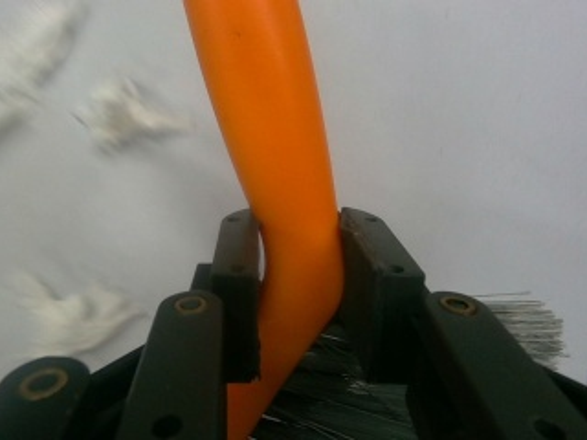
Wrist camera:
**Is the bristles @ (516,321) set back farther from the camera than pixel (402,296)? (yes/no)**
Yes.

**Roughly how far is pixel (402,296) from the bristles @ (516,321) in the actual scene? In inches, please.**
The 3D distance between pixel (402,296) and the bristles @ (516,321) comes to 5 in.

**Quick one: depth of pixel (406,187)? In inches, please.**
From the viewpoint of this photo, pixel (406,187) is 7 in away.

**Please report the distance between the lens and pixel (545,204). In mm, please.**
Pixel (545,204) has a depth from the camera of 181 mm.

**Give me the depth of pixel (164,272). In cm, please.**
The distance between the lens and pixel (164,272) is 18 cm.

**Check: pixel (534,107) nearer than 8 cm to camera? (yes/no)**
No.

